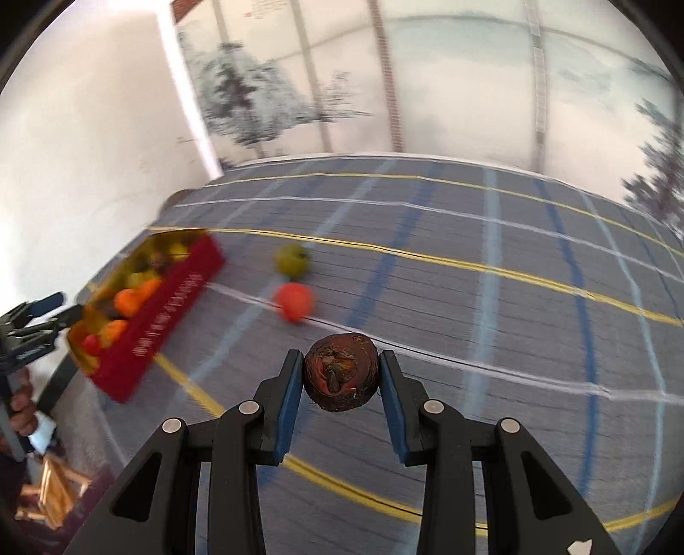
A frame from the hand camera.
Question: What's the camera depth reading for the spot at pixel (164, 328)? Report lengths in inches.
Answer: ~9.4 inches

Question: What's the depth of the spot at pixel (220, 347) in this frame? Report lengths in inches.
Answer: ~8.8 inches

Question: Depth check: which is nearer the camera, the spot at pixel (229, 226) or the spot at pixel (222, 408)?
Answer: the spot at pixel (222, 408)

